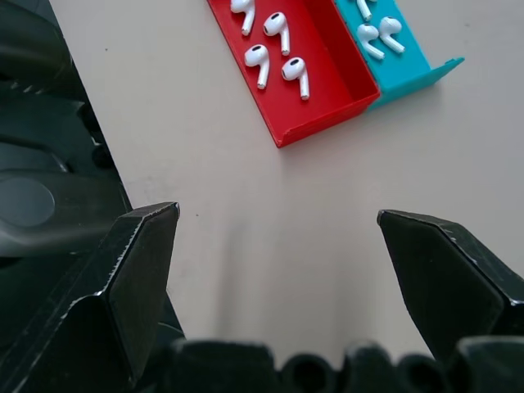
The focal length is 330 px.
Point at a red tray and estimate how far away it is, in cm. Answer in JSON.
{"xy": [342, 86], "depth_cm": 23.4}
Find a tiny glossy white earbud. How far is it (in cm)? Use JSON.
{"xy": [390, 26], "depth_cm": 23.8}
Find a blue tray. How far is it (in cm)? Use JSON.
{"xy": [390, 75], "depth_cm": 23.7}
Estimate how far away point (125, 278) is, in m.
0.062
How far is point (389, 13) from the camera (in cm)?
24.7
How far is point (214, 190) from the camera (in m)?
0.218
